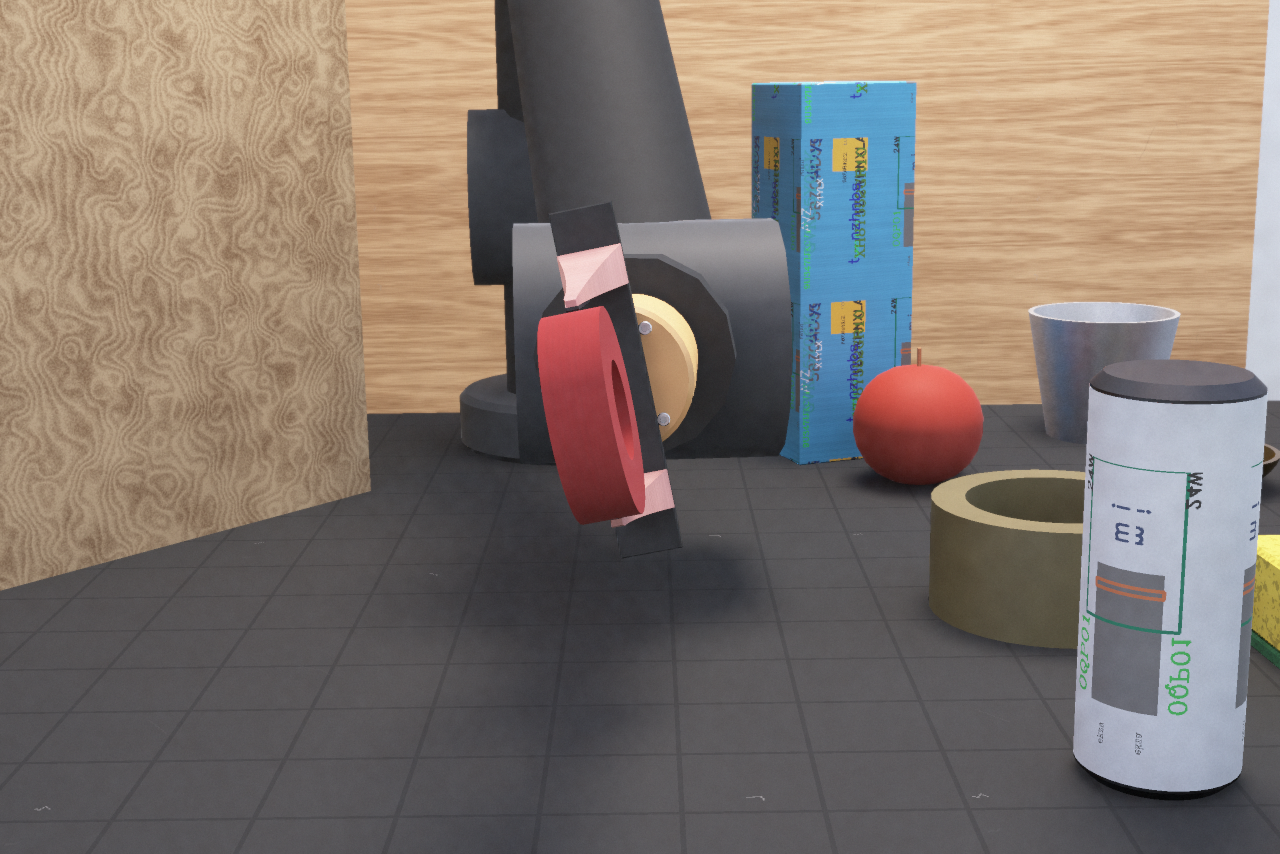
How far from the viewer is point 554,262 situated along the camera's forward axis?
2.258ft

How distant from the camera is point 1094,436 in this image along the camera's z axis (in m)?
0.507

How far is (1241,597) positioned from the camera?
50.1cm

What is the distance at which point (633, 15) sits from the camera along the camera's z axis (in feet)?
2.721

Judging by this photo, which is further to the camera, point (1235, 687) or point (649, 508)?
point (649, 508)

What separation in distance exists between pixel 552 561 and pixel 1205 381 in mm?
365

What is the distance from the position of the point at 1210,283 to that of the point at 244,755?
3.488 feet

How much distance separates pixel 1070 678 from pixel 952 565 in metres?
0.076

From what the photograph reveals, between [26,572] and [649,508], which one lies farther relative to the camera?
[26,572]

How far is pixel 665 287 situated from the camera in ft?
2.163

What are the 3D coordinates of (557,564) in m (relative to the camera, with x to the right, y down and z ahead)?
(-0.039, 0.065, 0.771)

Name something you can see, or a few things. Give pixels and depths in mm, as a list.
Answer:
- box (838, 242): 936 mm

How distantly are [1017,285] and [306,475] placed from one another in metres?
0.732

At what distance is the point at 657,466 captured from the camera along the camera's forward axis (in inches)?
23.19

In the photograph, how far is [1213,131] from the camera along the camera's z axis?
4.458ft

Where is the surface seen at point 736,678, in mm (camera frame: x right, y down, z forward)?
(37, 97, 623)

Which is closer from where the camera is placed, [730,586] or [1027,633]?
[1027,633]

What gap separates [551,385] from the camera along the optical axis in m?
0.477
